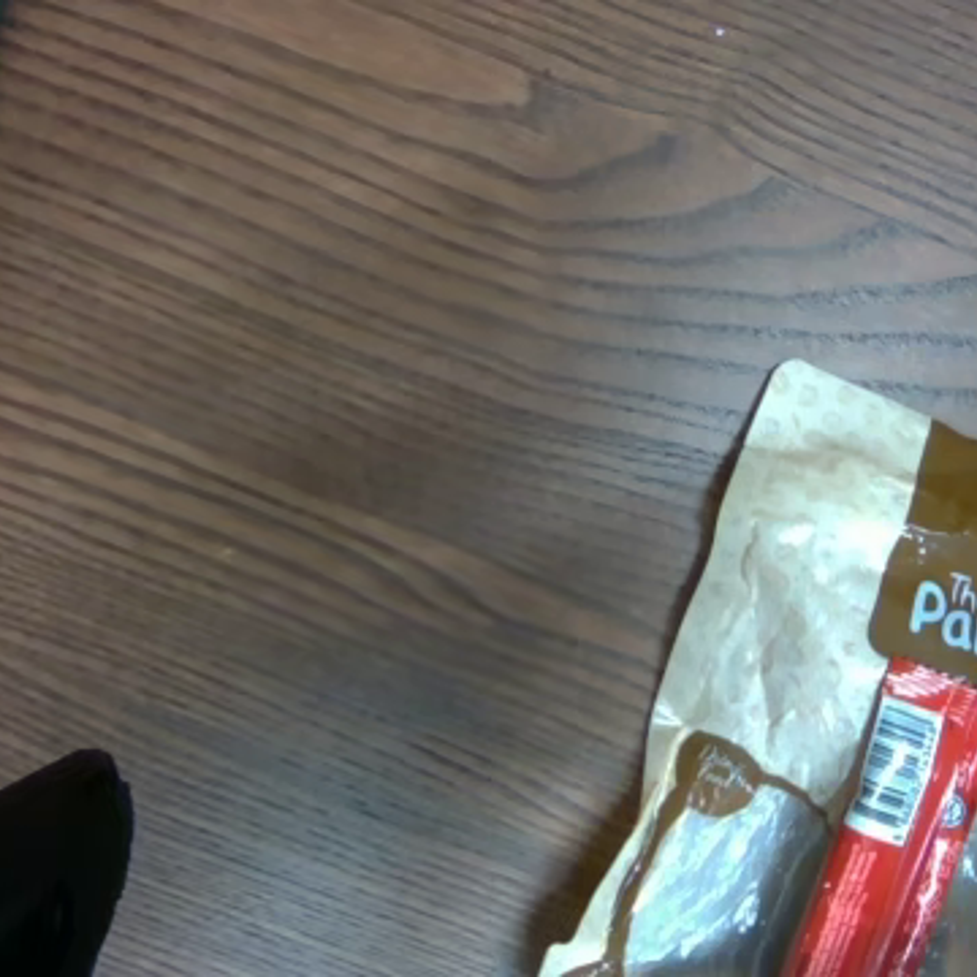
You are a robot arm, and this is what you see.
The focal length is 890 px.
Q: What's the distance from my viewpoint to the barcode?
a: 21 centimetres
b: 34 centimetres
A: a: 21 centimetres
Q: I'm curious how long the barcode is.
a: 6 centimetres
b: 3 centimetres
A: b: 3 centimetres
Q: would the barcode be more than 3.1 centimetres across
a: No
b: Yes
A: a: No
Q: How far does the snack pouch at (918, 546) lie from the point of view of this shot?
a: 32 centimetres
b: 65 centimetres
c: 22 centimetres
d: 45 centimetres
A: c: 22 centimetres
